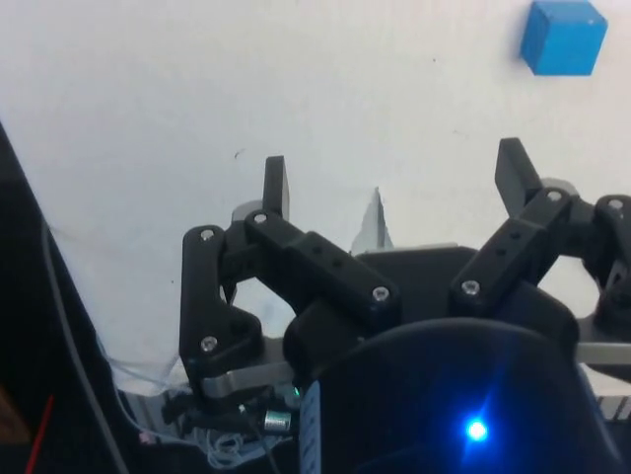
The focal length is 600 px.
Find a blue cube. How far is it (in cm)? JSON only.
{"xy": [564, 37], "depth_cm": 50.5}
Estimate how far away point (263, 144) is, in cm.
62.3
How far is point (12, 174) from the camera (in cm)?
118.3
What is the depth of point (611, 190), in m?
0.677
